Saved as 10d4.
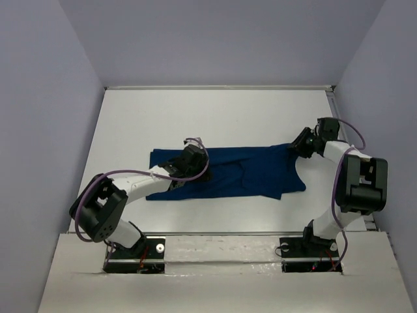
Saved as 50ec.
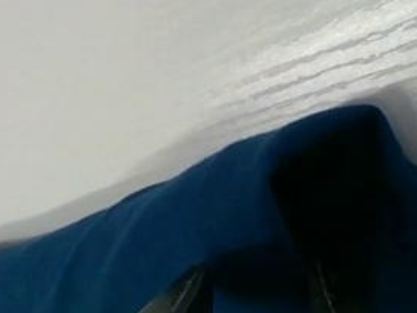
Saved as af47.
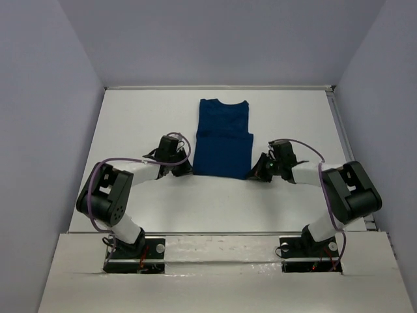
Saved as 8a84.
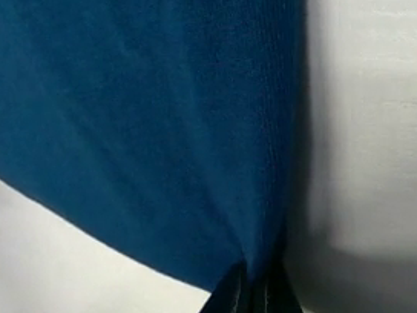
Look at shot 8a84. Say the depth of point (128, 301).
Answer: 23.7 cm
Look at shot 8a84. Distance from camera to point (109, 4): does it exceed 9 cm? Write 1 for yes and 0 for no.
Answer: 1
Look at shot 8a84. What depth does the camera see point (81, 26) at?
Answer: 15.7 cm
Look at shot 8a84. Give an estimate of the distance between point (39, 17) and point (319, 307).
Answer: 10.7 cm
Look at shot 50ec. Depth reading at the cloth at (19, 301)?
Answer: 25.6 cm
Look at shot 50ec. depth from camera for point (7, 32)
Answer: 24.3 cm
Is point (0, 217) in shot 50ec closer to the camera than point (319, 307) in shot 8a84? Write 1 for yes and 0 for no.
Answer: 0
